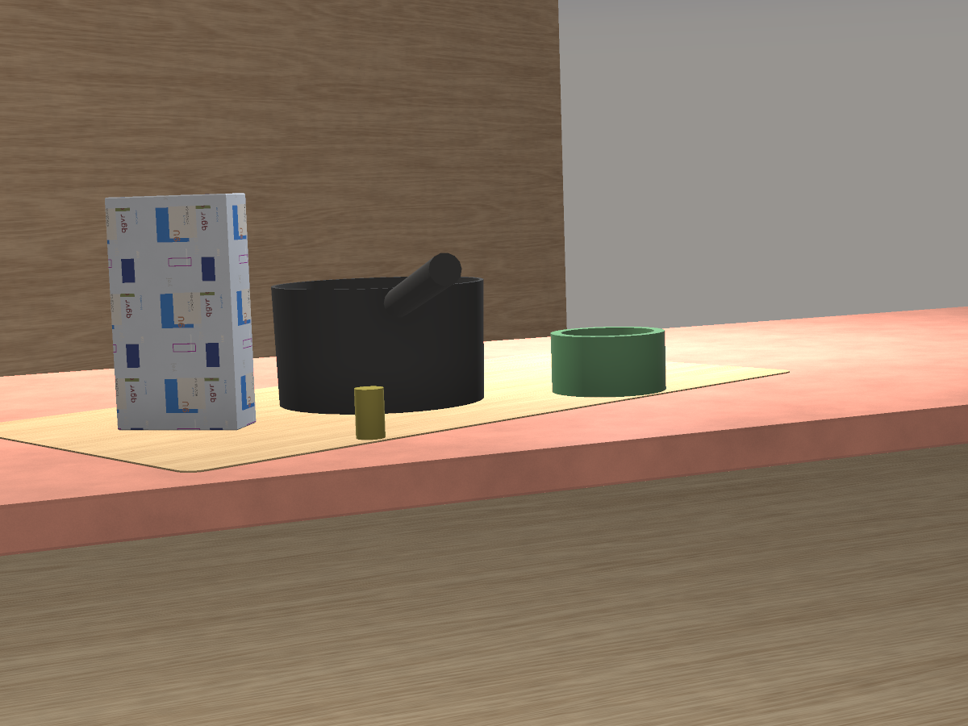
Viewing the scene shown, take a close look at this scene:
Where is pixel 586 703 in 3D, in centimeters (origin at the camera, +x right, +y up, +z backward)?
(18.4, -61.0, -284.6)

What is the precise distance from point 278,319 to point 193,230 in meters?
0.13

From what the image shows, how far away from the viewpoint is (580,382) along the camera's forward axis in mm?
1262

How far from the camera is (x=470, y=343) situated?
1.24 meters

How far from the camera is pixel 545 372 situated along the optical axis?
144.5 centimetres

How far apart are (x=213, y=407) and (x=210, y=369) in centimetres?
2.8

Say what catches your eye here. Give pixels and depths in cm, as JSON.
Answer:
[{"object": "pot", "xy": [381, 340], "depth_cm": 119.4}]

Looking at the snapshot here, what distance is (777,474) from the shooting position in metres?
5.04

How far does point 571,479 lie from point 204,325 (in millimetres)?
295

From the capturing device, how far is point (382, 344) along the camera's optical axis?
1195 mm

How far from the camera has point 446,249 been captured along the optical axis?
6030mm

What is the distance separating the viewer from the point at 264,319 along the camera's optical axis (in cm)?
531.4

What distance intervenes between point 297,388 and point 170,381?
0.12m

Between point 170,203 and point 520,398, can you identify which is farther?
point 520,398

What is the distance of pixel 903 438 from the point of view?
1.14 metres

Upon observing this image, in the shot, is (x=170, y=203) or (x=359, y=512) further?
(x=170, y=203)

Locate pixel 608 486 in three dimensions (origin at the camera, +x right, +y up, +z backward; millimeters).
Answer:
(386, -384, -4925)

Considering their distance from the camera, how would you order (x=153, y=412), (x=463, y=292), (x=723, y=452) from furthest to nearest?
1. (x=463, y=292)
2. (x=153, y=412)
3. (x=723, y=452)
